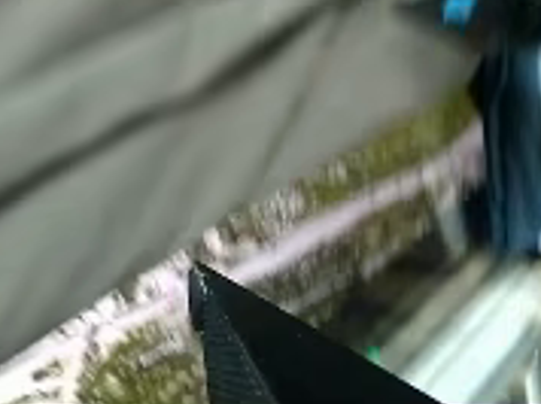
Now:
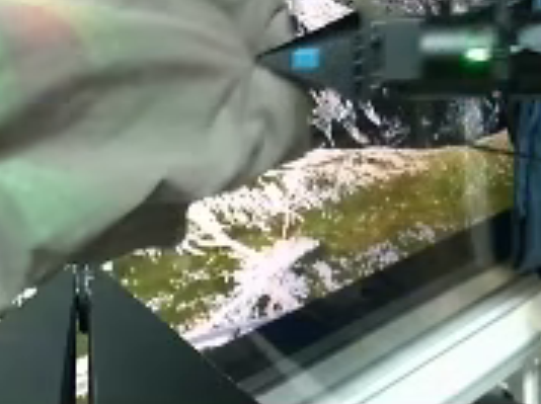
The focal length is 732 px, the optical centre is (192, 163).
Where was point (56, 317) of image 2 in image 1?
on the gripper
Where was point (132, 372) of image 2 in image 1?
on the gripper
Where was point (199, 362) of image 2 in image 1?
on the gripper
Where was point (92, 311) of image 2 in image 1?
on the gripper
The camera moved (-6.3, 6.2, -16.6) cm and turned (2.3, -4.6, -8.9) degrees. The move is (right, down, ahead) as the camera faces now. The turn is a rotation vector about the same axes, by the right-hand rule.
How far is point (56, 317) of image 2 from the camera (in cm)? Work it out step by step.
Match in image 1: it moves with the camera, so can't triangulate
Depth by eye ≈ 12.9 cm
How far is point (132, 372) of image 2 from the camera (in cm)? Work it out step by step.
Match in image 1: it moves with the camera, so can't triangulate
Depth by eye ≈ 10.8 cm
